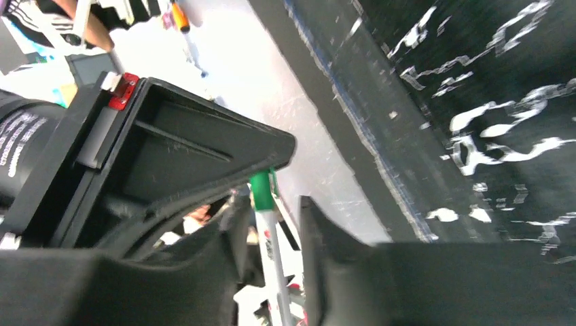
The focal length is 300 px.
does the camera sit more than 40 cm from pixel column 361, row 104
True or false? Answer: False
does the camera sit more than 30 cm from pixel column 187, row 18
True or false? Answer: True
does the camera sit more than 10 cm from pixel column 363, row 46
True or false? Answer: True
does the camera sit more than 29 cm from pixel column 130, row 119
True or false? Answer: False
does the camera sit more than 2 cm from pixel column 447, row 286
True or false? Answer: True
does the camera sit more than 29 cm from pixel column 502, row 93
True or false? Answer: False
